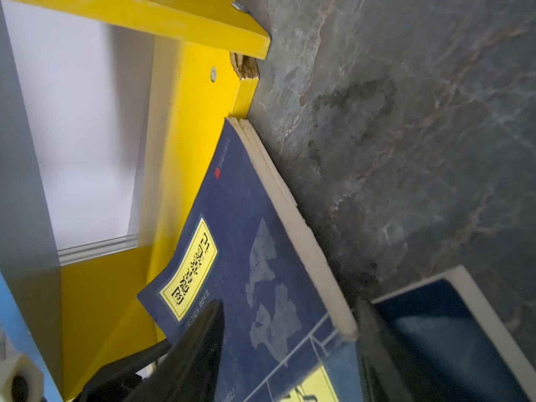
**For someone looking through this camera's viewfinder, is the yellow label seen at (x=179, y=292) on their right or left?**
Left.

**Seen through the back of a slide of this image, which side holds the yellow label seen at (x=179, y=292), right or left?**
Right.

